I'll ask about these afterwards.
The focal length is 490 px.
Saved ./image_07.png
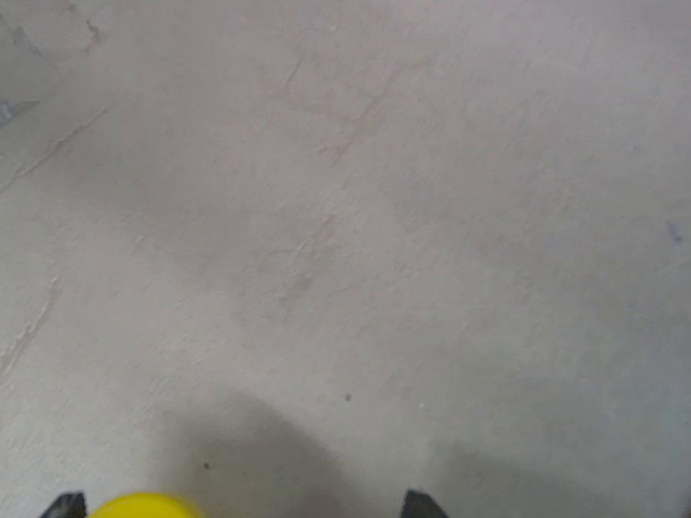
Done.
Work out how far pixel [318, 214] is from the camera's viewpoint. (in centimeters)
14.0 cm
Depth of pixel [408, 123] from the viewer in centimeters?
15.1 cm
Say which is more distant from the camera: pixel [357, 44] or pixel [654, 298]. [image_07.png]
Pixel [357, 44]
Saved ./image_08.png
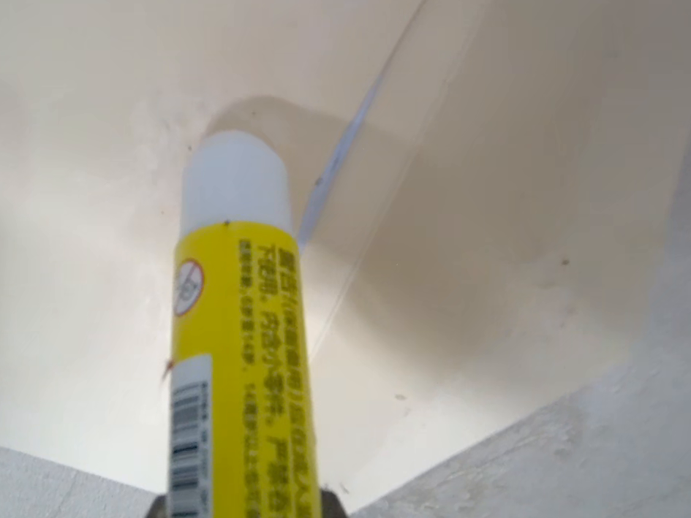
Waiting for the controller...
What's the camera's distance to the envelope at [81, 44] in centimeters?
9.8 cm
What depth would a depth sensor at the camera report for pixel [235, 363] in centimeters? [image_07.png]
12.6 cm
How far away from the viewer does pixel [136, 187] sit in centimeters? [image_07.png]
14.1 cm
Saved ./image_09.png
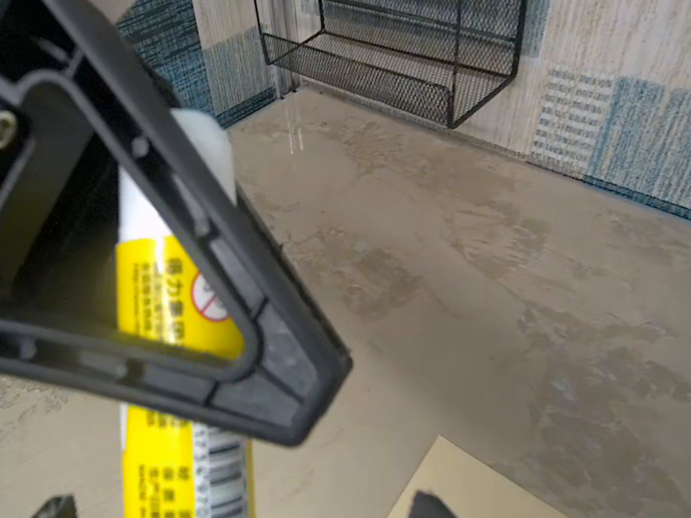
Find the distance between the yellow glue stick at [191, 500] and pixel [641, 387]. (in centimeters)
43.2 cm
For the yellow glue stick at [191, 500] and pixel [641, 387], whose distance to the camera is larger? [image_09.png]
Pixel [641, 387]
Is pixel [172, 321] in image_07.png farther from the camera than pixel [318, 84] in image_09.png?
No
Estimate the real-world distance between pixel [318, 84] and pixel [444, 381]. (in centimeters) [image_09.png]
58.2 cm
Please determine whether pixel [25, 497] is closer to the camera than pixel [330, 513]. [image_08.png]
No
